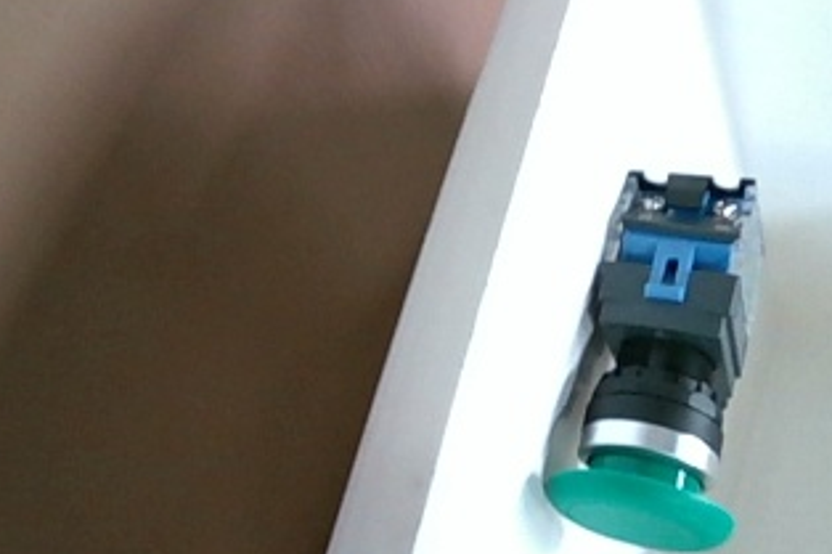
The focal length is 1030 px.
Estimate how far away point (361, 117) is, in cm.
28.2
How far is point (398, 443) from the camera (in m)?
0.139
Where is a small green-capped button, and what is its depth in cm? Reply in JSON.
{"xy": [639, 499], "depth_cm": 19.9}
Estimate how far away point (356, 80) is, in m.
0.276
